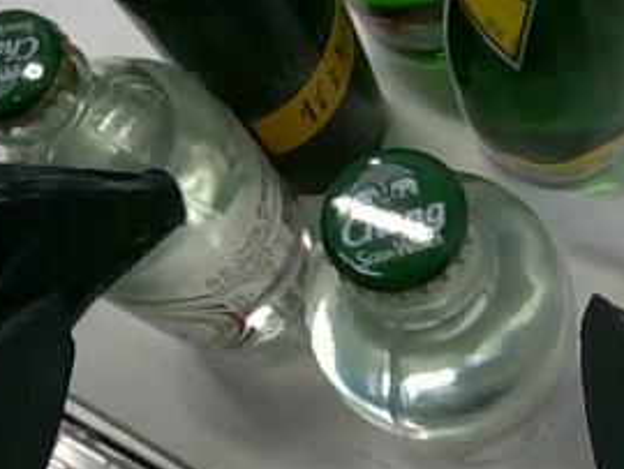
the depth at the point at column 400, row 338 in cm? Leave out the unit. 18.4
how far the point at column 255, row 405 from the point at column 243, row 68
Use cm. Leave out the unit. 13.4
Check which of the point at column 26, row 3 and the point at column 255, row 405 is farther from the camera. point at column 26, row 3
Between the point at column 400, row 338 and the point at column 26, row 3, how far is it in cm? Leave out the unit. 30.6
